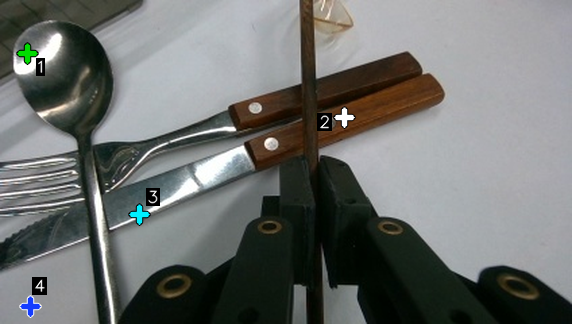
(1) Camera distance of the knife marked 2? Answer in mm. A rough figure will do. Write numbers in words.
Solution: One hundred thirty millimetres.
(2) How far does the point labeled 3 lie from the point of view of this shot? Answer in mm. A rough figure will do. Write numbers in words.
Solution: One hundred eleven millimetres.
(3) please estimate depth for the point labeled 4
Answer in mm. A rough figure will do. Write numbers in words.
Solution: Ninety-eight millimetres.
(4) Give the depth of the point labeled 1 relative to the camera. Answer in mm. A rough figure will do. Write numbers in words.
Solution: One hundred twenty-two millimetres.
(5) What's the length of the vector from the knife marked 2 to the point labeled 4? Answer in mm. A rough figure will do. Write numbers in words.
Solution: One hundred thirty-five millimetres.
